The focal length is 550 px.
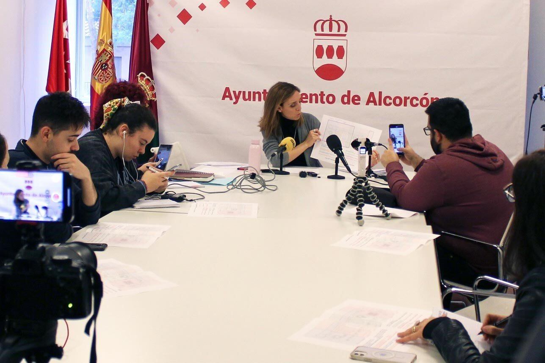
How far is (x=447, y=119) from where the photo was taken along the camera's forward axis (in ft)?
8.61

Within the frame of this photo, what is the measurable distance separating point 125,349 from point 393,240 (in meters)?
1.13

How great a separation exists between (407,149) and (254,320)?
2386 mm

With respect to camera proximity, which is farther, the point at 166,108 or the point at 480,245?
the point at 166,108

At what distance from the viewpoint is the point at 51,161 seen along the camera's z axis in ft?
6.66

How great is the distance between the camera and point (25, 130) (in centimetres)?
446

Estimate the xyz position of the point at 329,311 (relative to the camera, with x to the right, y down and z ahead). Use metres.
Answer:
(0.14, 0.31, 1.32)

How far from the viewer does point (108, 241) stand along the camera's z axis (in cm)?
185

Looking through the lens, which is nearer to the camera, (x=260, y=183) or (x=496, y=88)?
(x=260, y=183)

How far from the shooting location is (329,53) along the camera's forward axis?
456 centimetres

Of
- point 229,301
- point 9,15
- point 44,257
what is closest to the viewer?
point 44,257

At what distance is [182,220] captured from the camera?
222cm

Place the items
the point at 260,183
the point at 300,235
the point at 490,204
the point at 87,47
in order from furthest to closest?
the point at 87,47
the point at 260,183
the point at 490,204
the point at 300,235

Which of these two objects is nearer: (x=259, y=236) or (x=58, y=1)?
(x=259, y=236)

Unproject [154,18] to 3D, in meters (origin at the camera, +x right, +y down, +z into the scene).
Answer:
(-1.00, -1.38, 4.70)

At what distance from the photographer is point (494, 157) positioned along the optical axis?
8.07 ft

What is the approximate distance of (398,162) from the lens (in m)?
2.89

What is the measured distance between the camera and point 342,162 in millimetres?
3336

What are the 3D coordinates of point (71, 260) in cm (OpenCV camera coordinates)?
(-29, 11, 79)

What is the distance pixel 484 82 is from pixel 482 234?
2.44 m

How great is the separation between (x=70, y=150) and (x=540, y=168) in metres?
1.81

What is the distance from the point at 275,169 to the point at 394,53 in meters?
1.62

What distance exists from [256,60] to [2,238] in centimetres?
337
